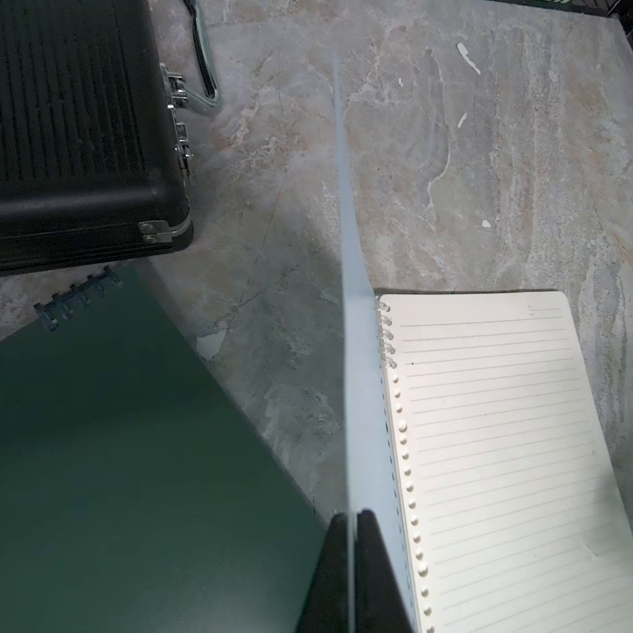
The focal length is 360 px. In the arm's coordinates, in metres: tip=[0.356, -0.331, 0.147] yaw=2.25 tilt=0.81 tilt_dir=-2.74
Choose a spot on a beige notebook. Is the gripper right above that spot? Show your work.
Beige notebook: at (519, 544)
Where the gripper would land: (294, 476)
Offset right in the picture ≈ 0.157 m
Offset up in the picture ≈ -0.046 m
Picture right, in the arm's axes = (cos(yaw), sin(yaw)) = (cos(2.25), sin(2.25)) = (-0.628, 0.778)
Picture up, in the arm's axes = (-sin(yaw), cos(yaw)) = (-0.778, -0.628)
Move = offset right × picture right + offset up × picture up = 0.157 × (-0.628, 0.778) + (-0.046) × (-0.778, -0.628) = (-0.063, 0.151) m
Target = tip + move = (0.356, -0.331) + (-0.063, 0.151) = (0.293, -0.180) m
Distance to move = √((-0.063)² + 0.151²) = 0.164 m
Lined up (within 0.02 m)? 0.164 ≥ 0.02, so no
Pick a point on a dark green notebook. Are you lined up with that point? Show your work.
Dark green notebook: at (73, 493)
Where the gripper would land: (294, 476)
Offset right in the picture ≈ -0.115 m
Offset up in the picture ≈ -0.004 m
Picture right, in the arm's axes = (cos(yaw), sin(yaw)) = (cos(2.25), sin(2.25)) = (-0.628, 0.778)
Picture up, in the arm's axes = (-sin(yaw), cos(yaw)) = (-0.778, -0.628)
Move = offset right × picture right + offset up × picture up = -0.115 × (-0.628, 0.778) + (-0.004) × (-0.778, -0.628) = (0.075, -0.087) m
Target = tip + move = (0.356, -0.331) + (0.075, -0.087) = (0.431, -0.418) m
Distance to move = √(0.075² + (-0.087)²) = 0.115 m
Lined up (within 0.02 m)? 0.115 ≥ 0.02, so no
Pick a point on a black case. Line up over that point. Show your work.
Black case: at (20, 163)
Where the gripper would land: (294, 476)
Offset right in the picture ≈ -0.140 m
Offset up in the picture ≈ 0.136 m
Picture right, in the arm's axes = (cos(yaw), sin(yaw)) = (cos(2.25), sin(2.25)) = (-0.628, 0.778)
Picture up, in the arm's axes = (-sin(yaw), cos(yaw)) = (-0.778, -0.628)
Move = offset right × picture right + offset up × picture up = -0.140 × (-0.628, 0.778) + 0.136 × (-0.778, -0.628) = (-0.018, -0.194) m
Target = tip + move = (0.356, -0.331) + (-0.018, -0.194) = (0.338, -0.525) m
Distance to move = √((-0.018)² + (-0.194)²) = 0.195 m
Lined up to begin with (within 0.02 m)? 0.195 ≥ 0.02, so no
